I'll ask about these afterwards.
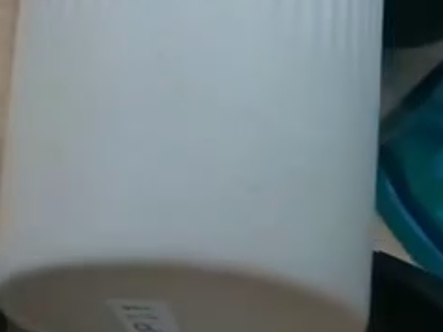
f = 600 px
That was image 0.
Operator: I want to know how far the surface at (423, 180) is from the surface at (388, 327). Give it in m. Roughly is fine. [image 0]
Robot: Approximately 0.08 meters.
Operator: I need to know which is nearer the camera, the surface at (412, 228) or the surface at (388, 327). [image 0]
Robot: Looks like the surface at (388, 327).
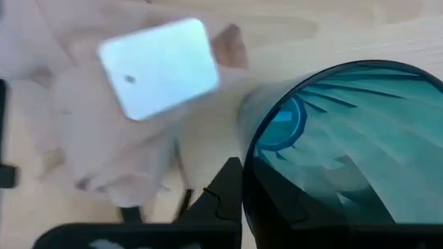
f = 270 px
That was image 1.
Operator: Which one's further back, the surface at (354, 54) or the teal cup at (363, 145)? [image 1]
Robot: Looks like the surface at (354, 54).
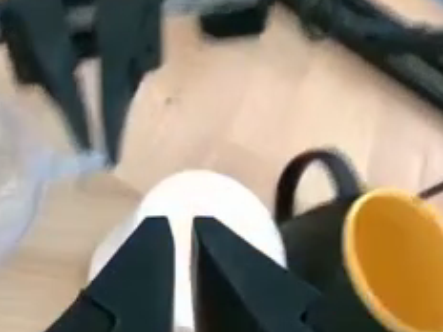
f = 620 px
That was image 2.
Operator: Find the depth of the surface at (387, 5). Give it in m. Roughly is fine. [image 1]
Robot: 0.23 meters or so.
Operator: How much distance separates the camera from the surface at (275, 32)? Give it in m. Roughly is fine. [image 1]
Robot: The depth is 0.24 meters.
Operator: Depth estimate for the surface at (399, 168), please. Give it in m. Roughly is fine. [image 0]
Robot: Maybe 0.17 meters.
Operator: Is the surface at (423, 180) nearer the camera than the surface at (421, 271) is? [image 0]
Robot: no
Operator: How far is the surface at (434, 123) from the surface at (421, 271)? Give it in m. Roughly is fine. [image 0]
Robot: Best guess: 0.08 meters.
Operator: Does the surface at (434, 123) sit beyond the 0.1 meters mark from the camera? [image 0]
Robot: yes
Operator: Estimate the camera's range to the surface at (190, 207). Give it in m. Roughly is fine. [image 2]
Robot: About 0.33 meters from the camera.
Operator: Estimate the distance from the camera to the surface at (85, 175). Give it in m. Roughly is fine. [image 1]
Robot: Close to 0.11 meters.
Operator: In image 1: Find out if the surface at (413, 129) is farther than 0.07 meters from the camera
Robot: yes
